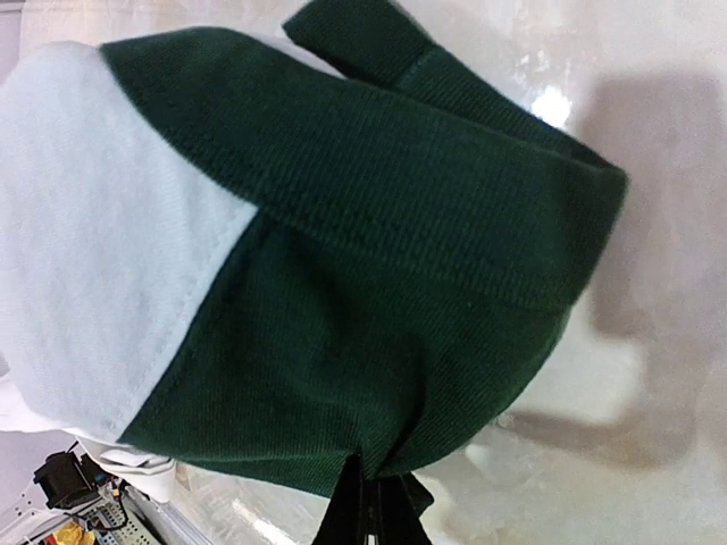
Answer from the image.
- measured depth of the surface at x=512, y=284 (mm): 71
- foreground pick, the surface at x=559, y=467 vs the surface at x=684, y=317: surface at x=684, y=317
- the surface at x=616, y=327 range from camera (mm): 73
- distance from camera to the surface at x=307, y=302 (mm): 83
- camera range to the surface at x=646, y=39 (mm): 52
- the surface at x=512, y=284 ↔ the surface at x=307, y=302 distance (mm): 43
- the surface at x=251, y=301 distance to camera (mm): 83
